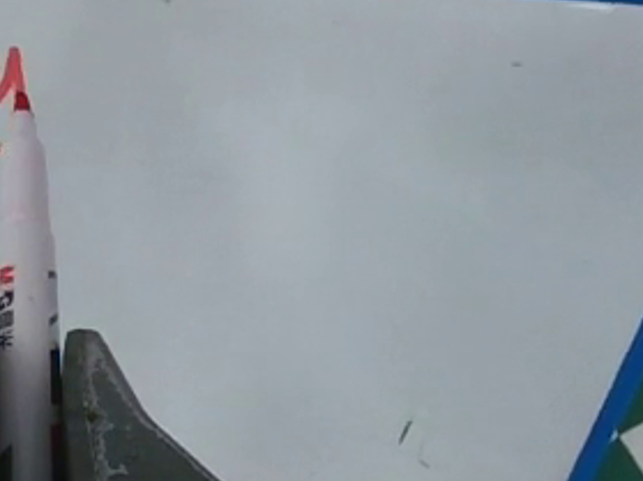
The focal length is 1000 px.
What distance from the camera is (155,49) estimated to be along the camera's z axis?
241 millimetres

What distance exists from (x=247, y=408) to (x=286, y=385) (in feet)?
0.052

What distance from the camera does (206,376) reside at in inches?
12.04

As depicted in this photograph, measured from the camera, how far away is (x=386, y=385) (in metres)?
0.307

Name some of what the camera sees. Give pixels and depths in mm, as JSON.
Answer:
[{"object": "red marker", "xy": [21, 228], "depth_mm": 150}]

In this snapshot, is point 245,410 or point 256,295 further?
point 245,410

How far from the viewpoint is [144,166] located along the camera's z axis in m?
0.261

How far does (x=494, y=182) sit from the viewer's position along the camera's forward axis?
26.4cm

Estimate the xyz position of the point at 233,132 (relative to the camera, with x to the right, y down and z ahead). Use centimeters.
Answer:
(-2.3, -2.7, 25.5)

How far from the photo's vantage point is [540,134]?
25.6 centimetres

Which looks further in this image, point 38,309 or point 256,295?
point 256,295

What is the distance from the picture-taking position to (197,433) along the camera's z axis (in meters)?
0.321

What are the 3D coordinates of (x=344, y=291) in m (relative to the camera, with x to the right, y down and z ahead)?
(0.005, 0.014, 0.286)

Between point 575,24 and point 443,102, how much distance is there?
0.033 m

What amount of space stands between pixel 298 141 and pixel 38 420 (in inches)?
6.30

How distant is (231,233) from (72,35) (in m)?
0.070

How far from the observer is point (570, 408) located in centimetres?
31.1

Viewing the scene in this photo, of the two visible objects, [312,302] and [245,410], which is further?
[245,410]
